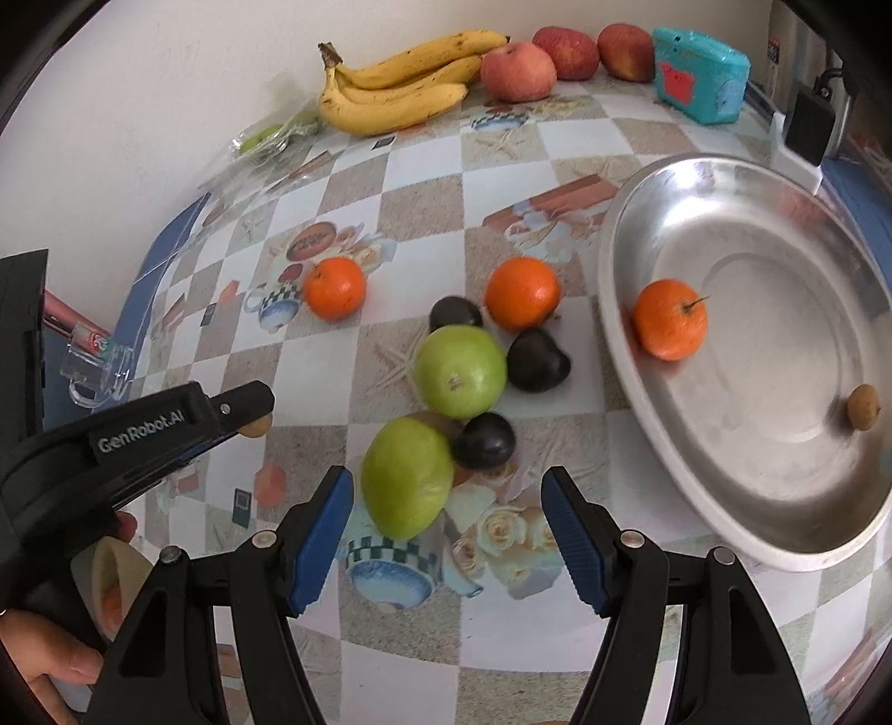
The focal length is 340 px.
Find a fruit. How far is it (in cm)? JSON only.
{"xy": [460, 363], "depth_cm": 12.3}
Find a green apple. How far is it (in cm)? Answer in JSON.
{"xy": [407, 467], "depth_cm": 13.0}
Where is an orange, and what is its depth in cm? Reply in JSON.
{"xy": [522, 295], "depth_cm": 14.1}
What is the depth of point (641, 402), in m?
0.11
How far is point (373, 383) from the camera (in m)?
0.19
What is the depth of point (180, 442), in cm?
7.7
